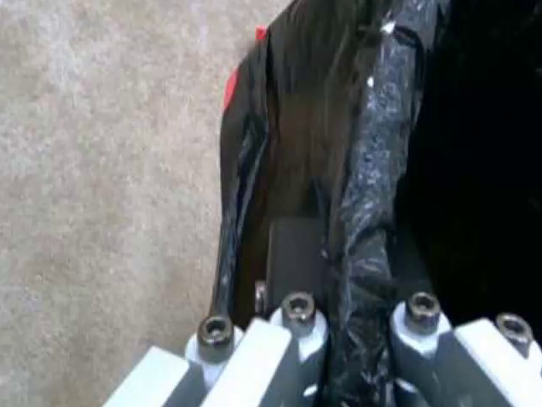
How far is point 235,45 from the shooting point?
0.67 m

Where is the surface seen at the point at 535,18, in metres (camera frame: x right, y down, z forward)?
(0.102, -0.053, 0.154)

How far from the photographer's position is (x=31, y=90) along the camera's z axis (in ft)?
1.58

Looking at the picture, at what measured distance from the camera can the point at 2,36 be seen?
1.621 ft

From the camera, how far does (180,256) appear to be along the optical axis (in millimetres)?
471

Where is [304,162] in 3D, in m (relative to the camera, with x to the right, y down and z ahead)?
(0.011, -0.010, 0.132)

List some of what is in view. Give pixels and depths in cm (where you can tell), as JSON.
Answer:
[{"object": "trash bin", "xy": [364, 116], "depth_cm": 10.1}, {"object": "small red scrap", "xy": [230, 85]}]

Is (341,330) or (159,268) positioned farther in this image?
(159,268)

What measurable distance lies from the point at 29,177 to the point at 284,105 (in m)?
0.38

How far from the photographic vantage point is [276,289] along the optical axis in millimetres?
104

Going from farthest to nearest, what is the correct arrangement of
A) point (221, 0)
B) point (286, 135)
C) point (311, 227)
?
1. point (221, 0)
2. point (286, 135)
3. point (311, 227)

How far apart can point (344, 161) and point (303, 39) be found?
0.175 feet

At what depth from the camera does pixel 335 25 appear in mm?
127

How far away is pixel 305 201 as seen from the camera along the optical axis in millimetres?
129

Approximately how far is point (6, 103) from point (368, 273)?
486mm

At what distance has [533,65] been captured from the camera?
6.55 inches

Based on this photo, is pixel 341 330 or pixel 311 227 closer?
pixel 341 330

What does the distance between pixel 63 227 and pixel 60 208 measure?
0.02 metres
